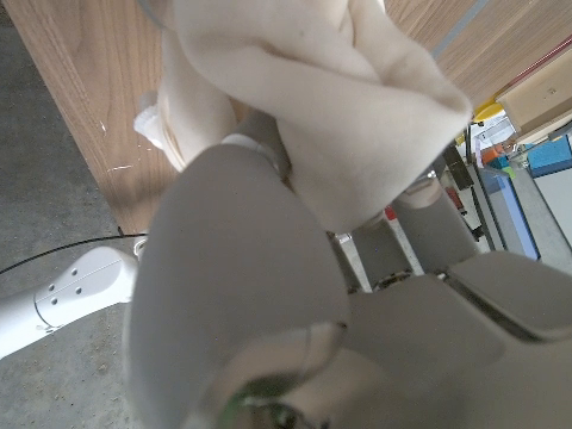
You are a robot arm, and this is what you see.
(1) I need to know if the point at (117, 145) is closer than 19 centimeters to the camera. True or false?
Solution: false
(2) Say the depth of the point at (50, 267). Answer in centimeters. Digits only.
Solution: 73.4
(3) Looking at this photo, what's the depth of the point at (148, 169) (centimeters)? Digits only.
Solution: 41.4
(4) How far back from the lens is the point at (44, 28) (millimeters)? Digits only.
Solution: 208
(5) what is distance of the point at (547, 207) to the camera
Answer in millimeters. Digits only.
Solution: 1905
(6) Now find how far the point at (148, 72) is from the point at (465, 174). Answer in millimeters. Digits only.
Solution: 736
